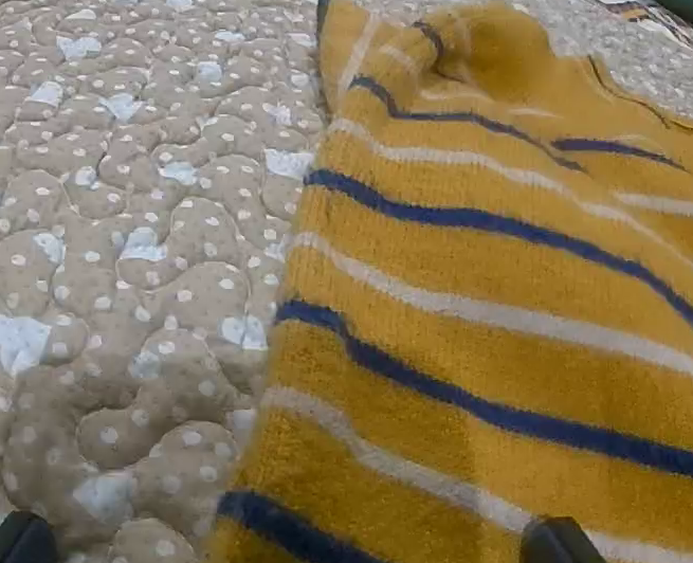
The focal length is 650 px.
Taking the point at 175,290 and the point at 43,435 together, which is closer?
the point at 43,435

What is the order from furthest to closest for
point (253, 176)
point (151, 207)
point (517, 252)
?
point (253, 176), point (151, 207), point (517, 252)

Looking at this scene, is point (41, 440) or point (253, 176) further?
point (253, 176)

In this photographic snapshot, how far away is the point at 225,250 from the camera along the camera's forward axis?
164mm

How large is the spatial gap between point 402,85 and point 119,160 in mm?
85

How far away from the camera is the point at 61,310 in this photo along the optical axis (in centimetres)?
13.5

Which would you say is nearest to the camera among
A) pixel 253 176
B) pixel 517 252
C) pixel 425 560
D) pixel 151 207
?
pixel 425 560

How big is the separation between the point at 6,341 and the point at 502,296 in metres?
0.106

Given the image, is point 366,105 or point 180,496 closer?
point 180,496

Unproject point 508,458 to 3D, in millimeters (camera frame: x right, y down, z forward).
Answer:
(31, 33, 118)

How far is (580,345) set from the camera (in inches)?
5.15

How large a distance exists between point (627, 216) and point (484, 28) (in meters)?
0.103

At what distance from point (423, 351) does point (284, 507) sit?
0.142 ft

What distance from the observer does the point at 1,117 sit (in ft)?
0.574

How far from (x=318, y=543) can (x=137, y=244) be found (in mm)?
92

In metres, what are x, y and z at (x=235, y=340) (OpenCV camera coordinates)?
(-0.025, 0.013, 0.145)

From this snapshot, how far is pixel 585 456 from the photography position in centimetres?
12.2

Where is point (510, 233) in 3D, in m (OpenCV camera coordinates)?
(0.037, -0.011, 0.146)

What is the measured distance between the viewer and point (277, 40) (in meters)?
0.259

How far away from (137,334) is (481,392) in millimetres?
74

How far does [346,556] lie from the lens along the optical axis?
97 millimetres

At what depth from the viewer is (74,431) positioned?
0.117 meters

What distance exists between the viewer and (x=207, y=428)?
12.7cm
